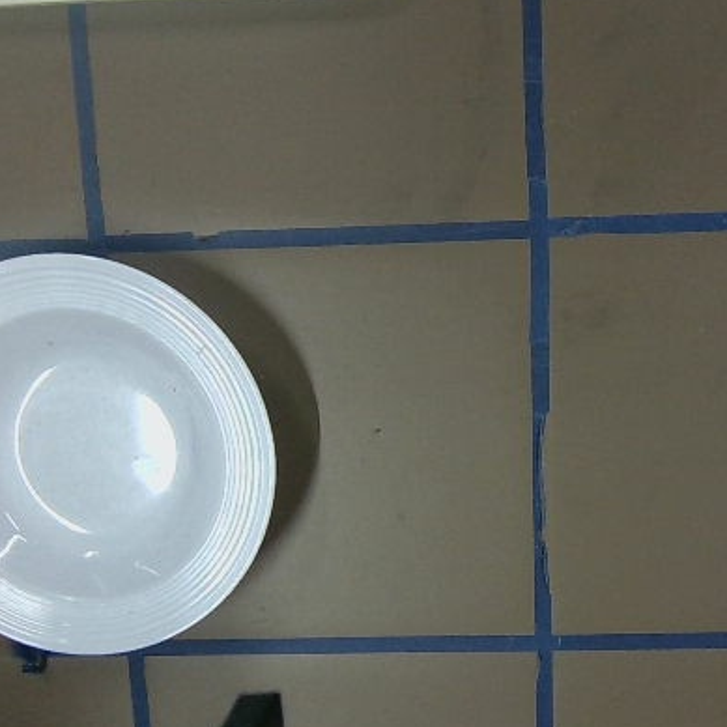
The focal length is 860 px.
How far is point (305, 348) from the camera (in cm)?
48.6
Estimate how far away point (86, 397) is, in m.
0.487
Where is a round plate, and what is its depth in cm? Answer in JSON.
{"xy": [77, 451], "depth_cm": 49.2}
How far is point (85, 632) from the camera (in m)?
0.483
